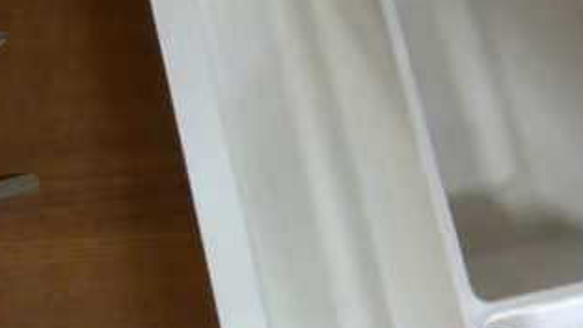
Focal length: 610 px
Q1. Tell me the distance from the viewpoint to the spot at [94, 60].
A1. ~10.8 in

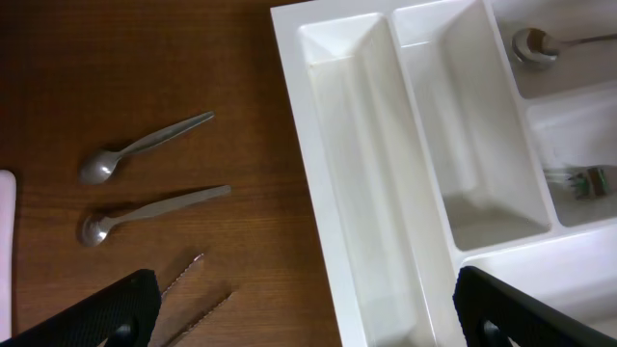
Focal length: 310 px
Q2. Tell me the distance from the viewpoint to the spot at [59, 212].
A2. ~10.7 in

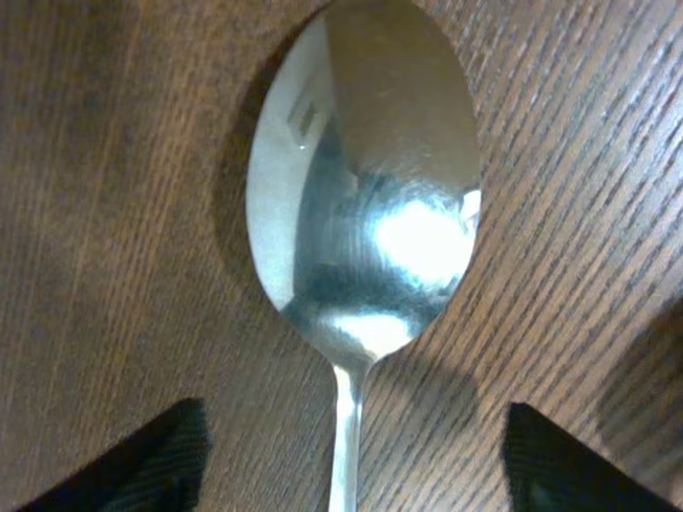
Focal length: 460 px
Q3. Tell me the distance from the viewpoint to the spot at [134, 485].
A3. ~2.6 in

